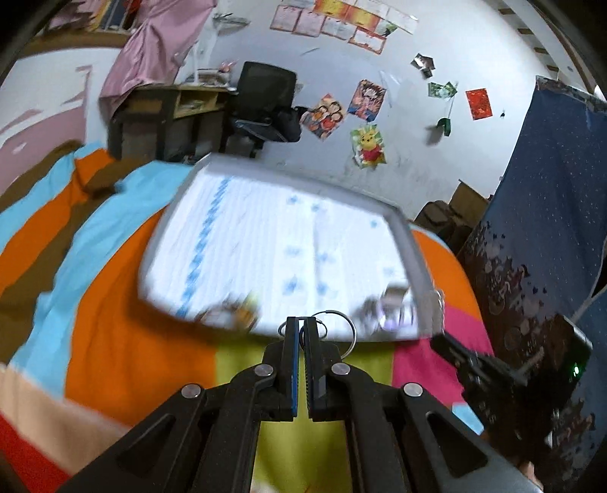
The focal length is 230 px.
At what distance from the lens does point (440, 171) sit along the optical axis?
75.37 inches

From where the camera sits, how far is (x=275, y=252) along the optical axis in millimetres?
273

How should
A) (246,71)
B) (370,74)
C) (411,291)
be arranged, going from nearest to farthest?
(411,291), (246,71), (370,74)

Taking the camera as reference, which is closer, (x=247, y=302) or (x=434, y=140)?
(x=247, y=302)

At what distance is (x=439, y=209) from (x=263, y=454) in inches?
59.58

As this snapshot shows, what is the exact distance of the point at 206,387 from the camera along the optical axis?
0.185 m

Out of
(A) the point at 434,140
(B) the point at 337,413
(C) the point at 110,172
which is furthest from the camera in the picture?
(A) the point at 434,140

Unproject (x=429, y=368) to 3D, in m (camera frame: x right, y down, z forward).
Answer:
(0.187, 0.150, 0.276)

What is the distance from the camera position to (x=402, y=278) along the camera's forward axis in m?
0.322

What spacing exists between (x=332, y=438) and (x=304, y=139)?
2.049 m

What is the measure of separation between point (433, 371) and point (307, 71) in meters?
2.078

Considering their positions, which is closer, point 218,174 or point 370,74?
point 218,174

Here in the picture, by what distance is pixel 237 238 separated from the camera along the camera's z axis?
0.869 feet

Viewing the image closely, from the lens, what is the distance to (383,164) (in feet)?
6.322

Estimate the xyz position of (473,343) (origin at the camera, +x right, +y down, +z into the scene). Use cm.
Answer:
(31.4, 14.2, 32.0)

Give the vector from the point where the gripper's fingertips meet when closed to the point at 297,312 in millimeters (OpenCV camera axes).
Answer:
(-3, 14, 108)

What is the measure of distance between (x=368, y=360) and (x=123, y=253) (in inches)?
13.08

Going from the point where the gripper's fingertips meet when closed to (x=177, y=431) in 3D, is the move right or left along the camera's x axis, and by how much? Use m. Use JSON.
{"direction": "left", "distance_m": 0.033}

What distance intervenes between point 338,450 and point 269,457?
7.5 centimetres

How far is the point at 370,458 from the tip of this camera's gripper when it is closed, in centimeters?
9.4

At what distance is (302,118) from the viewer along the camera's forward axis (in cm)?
169.5

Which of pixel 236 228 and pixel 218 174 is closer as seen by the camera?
pixel 236 228

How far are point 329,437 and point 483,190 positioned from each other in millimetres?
2923

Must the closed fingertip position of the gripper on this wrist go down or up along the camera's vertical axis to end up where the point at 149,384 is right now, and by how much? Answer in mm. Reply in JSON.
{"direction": "down", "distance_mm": 79}

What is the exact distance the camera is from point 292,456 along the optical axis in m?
0.170

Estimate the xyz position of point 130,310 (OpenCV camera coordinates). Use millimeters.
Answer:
(-178, 48, 196)

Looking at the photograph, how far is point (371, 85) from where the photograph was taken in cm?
147.1
